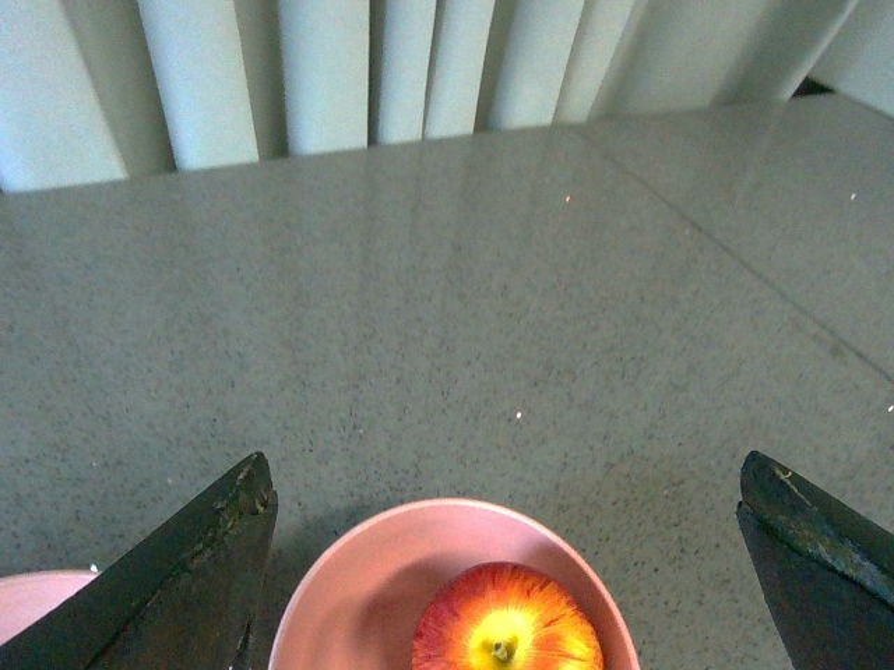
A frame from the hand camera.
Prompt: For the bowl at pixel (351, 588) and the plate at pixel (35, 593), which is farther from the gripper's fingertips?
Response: the plate

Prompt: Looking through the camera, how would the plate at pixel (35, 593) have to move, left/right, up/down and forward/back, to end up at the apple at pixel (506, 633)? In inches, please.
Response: right 7.1 inches; down 0.0 inches; back 1.1 inches

